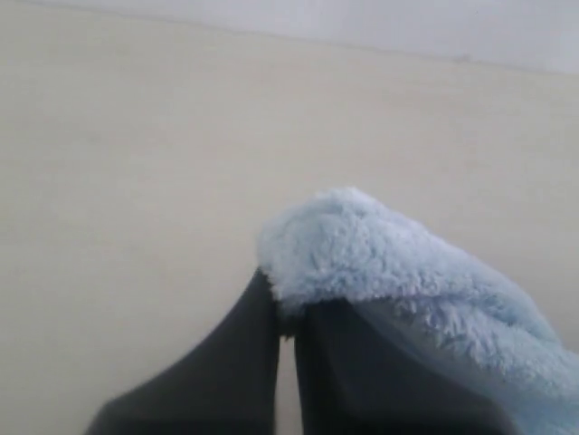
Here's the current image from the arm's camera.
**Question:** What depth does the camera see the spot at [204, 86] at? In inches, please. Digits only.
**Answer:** 18.8

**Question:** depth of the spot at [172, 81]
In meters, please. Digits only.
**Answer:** 0.472

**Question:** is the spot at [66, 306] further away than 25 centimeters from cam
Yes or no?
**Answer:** yes

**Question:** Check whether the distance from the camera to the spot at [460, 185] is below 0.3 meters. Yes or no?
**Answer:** no

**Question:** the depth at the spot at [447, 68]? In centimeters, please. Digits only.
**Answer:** 59.1

